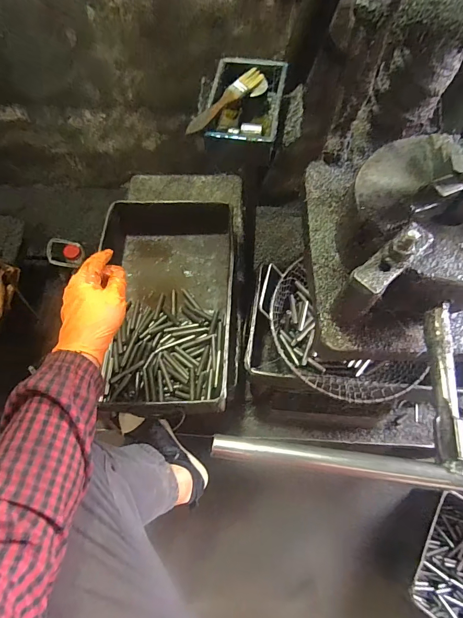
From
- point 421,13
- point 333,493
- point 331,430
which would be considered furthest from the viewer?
point 333,493

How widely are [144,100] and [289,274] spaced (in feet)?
3.19

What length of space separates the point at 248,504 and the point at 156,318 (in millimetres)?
750

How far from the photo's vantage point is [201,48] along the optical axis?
1.14 meters

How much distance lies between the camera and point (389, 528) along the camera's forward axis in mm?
1094

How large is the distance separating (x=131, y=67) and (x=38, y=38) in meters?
0.28

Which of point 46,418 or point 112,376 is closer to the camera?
point 46,418

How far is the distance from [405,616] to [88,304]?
1221mm

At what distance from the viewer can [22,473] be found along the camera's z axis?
0.34 m

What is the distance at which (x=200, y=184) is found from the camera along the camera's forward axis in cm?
97.6

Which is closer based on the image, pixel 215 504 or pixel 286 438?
pixel 286 438

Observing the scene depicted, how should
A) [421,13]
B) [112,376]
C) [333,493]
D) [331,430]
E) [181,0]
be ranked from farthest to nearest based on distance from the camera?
[333,493], [181,0], [331,430], [112,376], [421,13]

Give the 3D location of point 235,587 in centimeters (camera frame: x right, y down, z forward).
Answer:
(1.2, 85.3, 108.9)

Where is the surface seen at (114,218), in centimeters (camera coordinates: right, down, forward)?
(-28.6, -22.1, 86.8)

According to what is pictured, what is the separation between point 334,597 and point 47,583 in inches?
43.55

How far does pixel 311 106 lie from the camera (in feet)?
3.93

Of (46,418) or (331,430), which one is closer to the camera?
(46,418)

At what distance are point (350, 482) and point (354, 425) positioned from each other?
0.51 meters

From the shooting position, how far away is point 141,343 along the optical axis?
2.500 feet

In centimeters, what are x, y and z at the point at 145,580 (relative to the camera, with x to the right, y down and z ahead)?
(-10.0, 31.5, 41.4)

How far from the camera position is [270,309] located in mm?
709

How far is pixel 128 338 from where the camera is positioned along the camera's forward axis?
0.77 m

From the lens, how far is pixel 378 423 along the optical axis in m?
0.85
